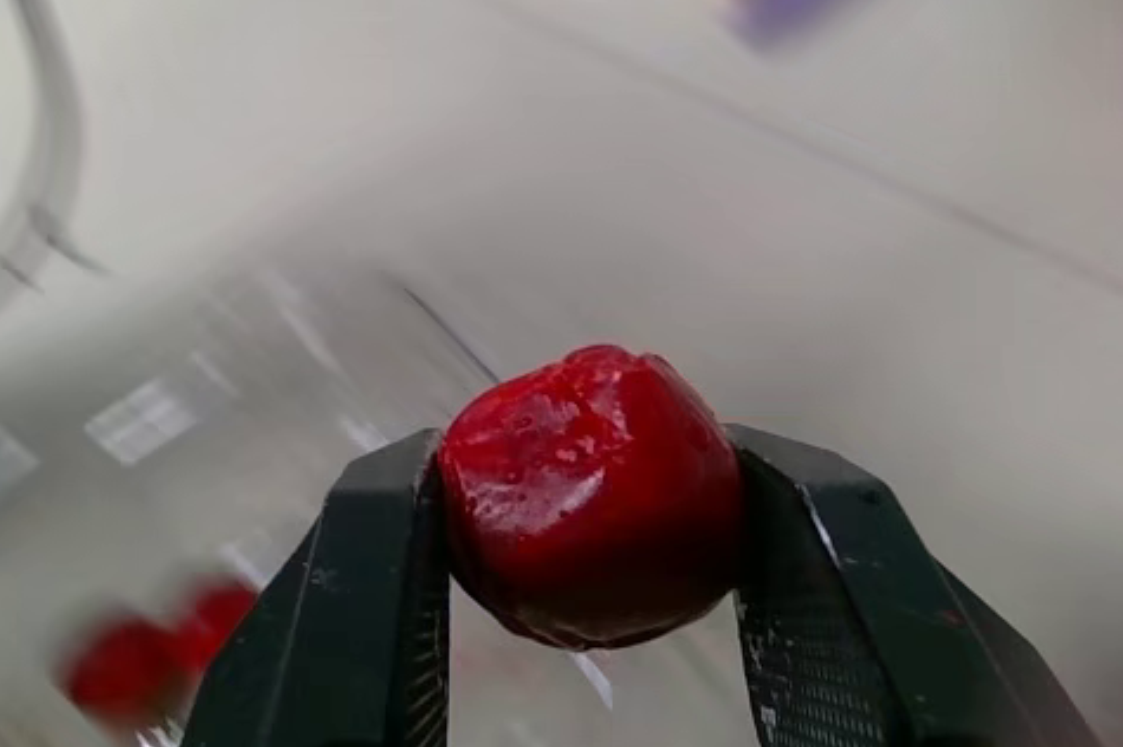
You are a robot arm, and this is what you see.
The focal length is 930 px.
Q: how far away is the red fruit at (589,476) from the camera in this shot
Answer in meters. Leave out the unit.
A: 0.081
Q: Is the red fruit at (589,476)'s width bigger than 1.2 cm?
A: Yes.
